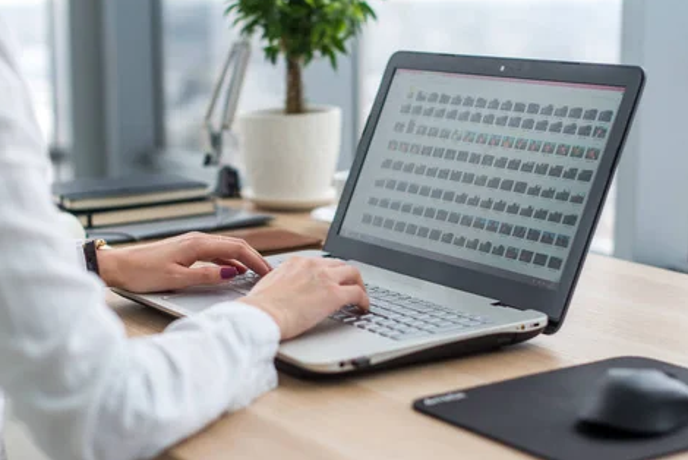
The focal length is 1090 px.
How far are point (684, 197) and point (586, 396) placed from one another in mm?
944

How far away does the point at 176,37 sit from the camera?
3103 millimetres

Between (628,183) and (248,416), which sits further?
(628,183)

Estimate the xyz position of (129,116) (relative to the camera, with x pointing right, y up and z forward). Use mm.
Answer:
(-622, 329, 3146)

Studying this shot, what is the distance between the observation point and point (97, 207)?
5.39ft

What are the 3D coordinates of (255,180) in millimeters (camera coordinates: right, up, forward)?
(-146, 81, 1799)

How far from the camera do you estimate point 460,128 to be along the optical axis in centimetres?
116

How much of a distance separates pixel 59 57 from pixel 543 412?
274 cm

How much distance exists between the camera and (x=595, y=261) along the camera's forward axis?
1414mm

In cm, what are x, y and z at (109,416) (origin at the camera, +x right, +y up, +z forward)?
(-15, -12, 71)

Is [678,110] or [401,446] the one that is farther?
[678,110]

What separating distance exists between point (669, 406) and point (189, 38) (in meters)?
2.51

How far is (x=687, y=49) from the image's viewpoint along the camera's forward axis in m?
1.65

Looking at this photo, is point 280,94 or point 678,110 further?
point 280,94

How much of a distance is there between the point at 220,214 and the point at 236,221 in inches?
3.3

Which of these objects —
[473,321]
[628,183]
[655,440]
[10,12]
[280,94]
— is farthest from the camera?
[10,12]

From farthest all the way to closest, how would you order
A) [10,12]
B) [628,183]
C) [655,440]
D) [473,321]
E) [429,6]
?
1. [10,12]
2. [429,6]
3. [628,183]
4. [473,321]
5. [655,440]

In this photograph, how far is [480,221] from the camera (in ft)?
3.61

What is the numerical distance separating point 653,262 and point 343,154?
85 centimetres

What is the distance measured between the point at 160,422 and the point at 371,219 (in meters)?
0.54

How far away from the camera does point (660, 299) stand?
1.20 m

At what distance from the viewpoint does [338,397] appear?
86cm

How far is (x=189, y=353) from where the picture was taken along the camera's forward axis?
2.58 ft
